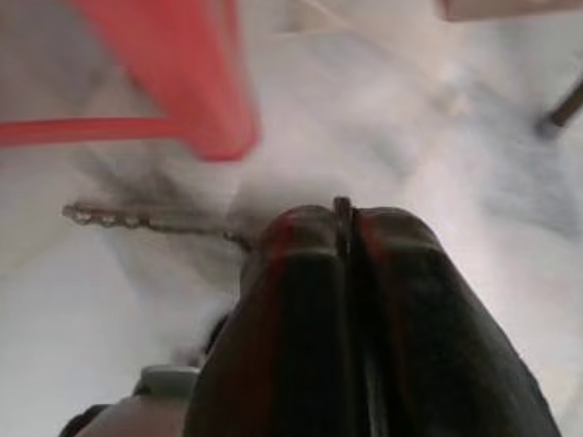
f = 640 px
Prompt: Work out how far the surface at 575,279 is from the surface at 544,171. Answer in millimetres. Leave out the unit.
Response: 123

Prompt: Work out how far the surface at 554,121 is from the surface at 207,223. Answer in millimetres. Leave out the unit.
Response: 393

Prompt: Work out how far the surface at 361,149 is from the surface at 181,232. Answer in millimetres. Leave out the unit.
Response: 209

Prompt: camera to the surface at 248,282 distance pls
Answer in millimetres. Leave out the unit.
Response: 75

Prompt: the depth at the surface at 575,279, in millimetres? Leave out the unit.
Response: 686

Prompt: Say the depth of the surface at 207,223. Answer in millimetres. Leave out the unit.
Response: 662

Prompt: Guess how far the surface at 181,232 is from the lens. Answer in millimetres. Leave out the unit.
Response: 659

